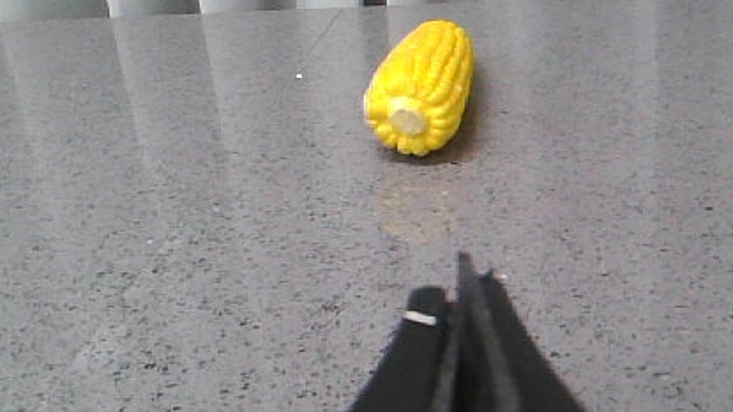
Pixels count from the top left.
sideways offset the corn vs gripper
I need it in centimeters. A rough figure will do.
left 2

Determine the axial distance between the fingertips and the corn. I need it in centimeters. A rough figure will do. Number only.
31

